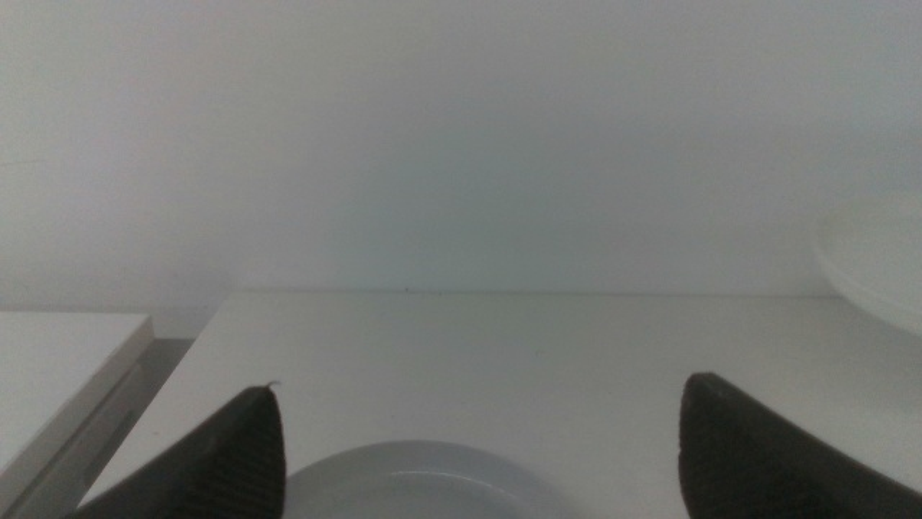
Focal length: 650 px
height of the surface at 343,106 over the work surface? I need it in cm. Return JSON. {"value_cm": 18.4}
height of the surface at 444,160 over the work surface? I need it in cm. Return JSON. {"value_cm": 13.6}
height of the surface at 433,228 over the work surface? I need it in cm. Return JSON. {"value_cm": 6.8}
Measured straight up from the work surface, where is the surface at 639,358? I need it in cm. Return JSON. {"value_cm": 0.0}
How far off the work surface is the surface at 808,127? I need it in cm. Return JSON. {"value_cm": 17.0}
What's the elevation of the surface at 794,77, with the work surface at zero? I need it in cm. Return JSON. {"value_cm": 21.4}
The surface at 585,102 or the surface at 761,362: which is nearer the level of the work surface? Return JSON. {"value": "surface at 761,362"}
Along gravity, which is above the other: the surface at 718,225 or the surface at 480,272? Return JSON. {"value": "surface at 718,225"}
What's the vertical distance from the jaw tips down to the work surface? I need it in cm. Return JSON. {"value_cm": 20.4}
